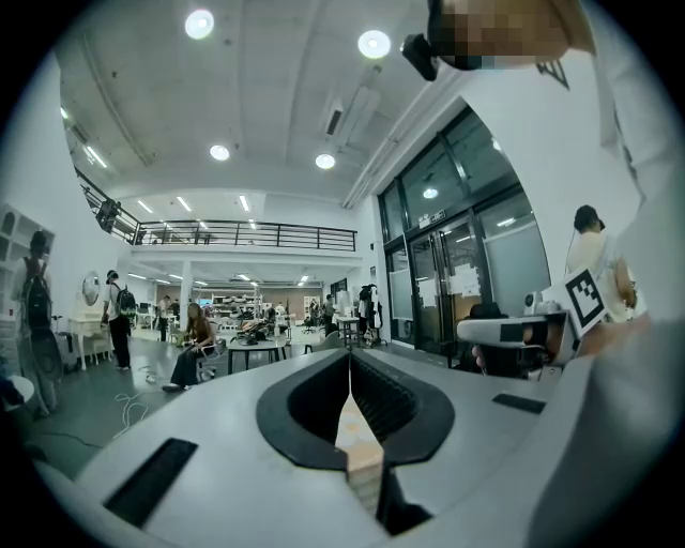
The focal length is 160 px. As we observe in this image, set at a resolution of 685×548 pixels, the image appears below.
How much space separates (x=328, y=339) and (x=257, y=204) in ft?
20.476

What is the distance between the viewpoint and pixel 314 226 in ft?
16.654

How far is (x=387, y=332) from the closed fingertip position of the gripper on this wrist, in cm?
431.7

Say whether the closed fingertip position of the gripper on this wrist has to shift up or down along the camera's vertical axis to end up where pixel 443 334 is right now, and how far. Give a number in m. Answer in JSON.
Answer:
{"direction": "down", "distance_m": 1.128}

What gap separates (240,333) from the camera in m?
1.793

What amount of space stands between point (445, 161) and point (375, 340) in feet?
14.417

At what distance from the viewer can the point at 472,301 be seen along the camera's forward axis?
7.072ft

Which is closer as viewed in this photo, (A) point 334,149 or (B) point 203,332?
(B) point 203,332

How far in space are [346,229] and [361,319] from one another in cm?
301.5

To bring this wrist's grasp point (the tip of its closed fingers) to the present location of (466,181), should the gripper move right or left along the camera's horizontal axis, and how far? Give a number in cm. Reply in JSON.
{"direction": "right", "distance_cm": 205.9}

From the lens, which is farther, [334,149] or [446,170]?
[334,149]

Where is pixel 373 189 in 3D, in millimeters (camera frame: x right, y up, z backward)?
(800, 2413, -4469)

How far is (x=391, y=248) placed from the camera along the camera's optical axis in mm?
4184

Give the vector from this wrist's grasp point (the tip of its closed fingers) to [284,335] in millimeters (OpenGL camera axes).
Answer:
(-890, -870, -2012)

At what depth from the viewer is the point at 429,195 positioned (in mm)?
3039

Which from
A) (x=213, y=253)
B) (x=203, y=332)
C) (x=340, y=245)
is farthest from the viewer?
(x=340, y=245)

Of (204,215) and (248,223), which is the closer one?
(248,223)

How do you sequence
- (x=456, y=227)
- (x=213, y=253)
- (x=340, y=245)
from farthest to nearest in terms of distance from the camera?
(x=340, y=245) > (x=213, y=253) > (x=456, y=227)

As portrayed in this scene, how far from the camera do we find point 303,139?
3.915 m

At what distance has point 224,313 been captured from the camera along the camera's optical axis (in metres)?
3.830

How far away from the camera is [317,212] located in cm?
523.7

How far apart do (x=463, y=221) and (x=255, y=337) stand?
11.427 ft

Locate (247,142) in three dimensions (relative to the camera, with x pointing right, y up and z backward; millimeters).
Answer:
(-2952, 3853, -3627)

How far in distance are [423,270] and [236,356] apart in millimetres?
4408

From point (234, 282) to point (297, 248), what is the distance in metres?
3.648

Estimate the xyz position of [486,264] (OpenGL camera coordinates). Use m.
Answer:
(2.063, 0.088, -1.930)

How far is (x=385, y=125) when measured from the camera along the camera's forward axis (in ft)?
10.643
